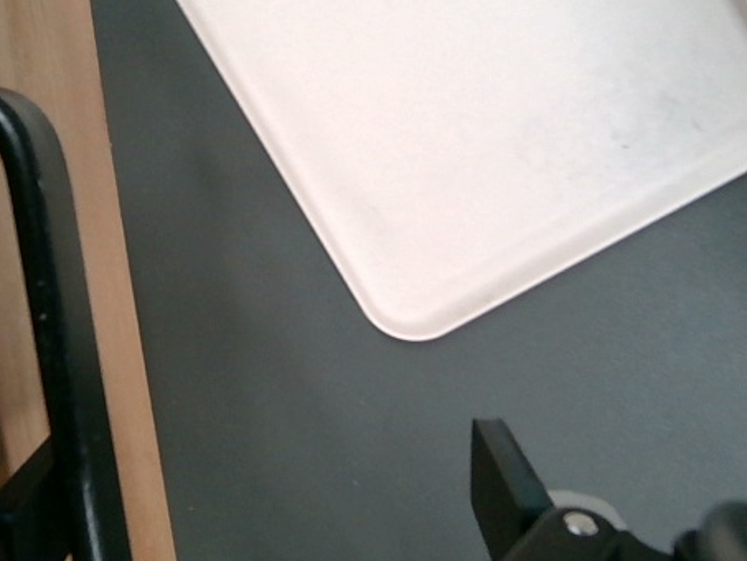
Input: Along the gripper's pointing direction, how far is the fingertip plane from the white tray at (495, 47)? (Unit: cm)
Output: 23.0 cm from the fingertips.
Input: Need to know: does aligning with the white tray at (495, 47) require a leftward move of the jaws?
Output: nope
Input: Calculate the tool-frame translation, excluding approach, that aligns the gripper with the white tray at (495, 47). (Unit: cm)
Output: The gripper should go 11.1 cm right and 12.1 cm up.
